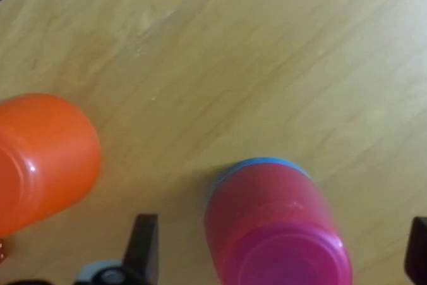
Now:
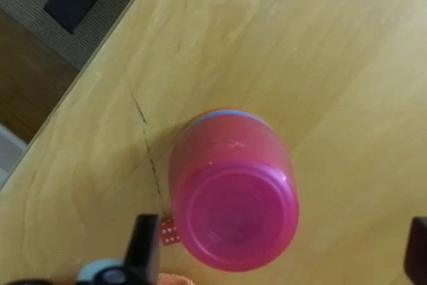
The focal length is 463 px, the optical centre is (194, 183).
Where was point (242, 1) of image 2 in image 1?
[108, 35]
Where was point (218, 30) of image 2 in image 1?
[78, 58]
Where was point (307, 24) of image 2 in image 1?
[170, 77]
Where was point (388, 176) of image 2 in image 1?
hidden
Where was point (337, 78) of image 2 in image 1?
[191, 138]
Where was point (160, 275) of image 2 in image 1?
out of view
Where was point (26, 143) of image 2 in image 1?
out of view
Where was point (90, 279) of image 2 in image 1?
on the gripper
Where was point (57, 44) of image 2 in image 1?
hidden
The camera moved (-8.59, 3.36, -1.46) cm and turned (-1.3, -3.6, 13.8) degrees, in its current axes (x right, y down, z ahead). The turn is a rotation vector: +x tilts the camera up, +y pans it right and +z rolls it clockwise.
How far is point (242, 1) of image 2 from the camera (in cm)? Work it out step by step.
Same point in image 1: (108, 35)
Lens distortion: small
Without the rotation = (108, 35) rotated by (1.3, 3.6, -13.8) degrees = (103, 47)
Shift in x = 103 - 242 = -139 px
Pixels from centre = 103 - 194 = -91 px
Depth = (focal length × move right - pixels from centre × move ahead) / shift = (463 × (-8.59) - (-91) × (-1.46)) / (-139) = (-3977.17 - 132.86) / (-139) = -4110.03 / (-139) = 29.6 cm
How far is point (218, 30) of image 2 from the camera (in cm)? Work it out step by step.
Same point in image 1: (78, 58)
Lens distortion: small
Without the rotation = (78, 58) rotated by (1.3, 3.6, -13.8) degrees = (80, 76)
Shift in x = 80 - 218 = -138 px
Pixels from centre = 80 - 194 = -114 px
Depth = (focal length × move right - pixels from centre × move ahead) / shift = (463 × (-8.59) - (-114) × (-1.46)) / (-138) = (-3977.17 - 166.44) / (-138) = -4143.61 / (-138) = 30.0 cm
